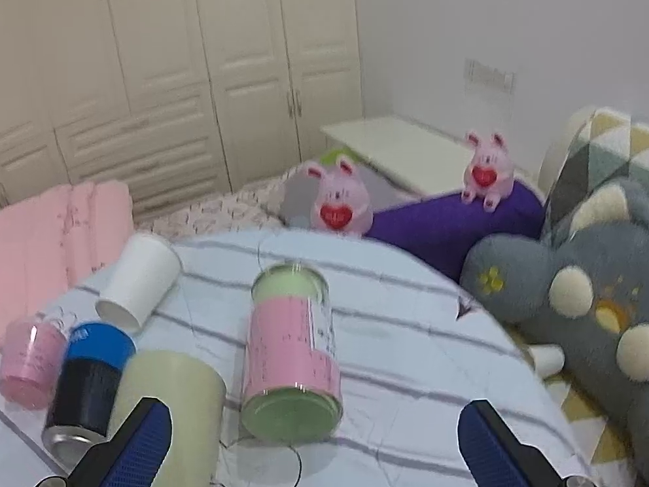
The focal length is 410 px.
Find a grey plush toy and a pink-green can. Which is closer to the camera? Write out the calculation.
Grey plush toy: at (627, 333), depth ≈ 51.6 cm
Pink-green can: at (294, 356), depth ≈ 25.9 cm
Comparison: 25.9 < 51.6
Closer to the camera: pink-green can
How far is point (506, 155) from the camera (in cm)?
74.7
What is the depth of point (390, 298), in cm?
38.3
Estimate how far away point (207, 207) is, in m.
1.571
